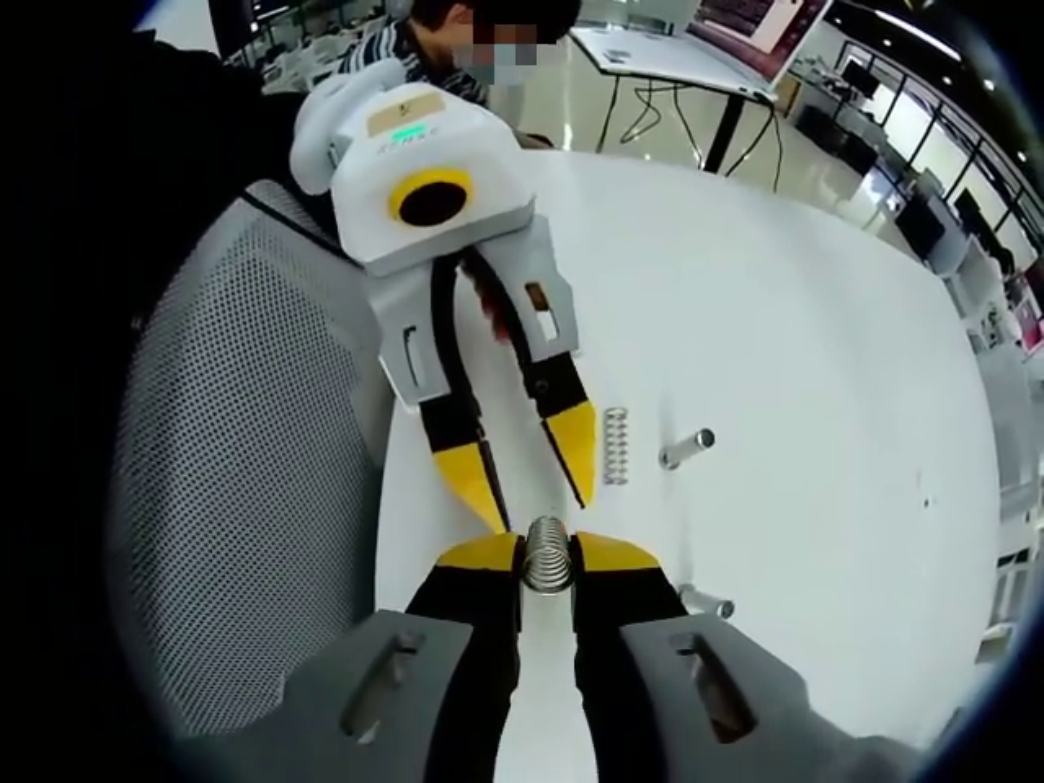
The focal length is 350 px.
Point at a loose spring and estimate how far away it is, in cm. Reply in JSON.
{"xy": [615, 446], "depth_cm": 23.1}
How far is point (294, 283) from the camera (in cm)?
17.5
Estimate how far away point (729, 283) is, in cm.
29.7
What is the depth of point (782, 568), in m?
0.187
